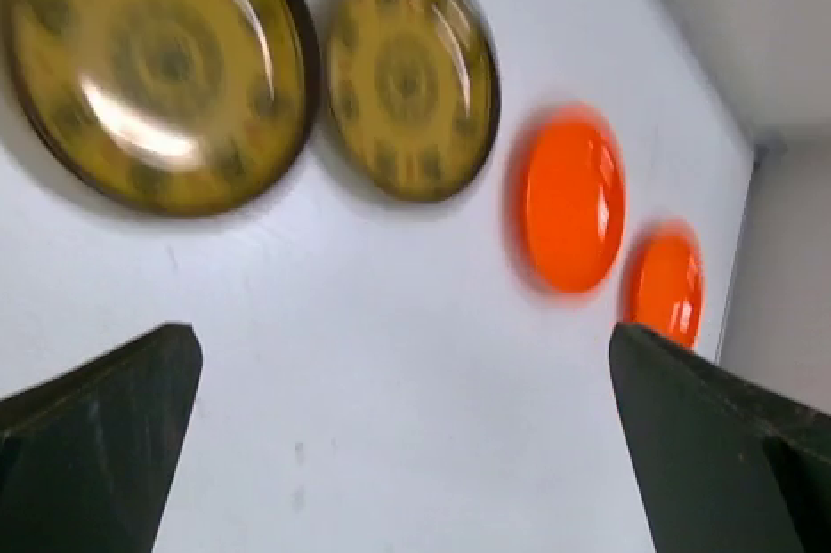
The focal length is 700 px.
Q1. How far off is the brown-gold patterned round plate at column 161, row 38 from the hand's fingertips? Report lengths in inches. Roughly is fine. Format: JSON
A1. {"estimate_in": 9}

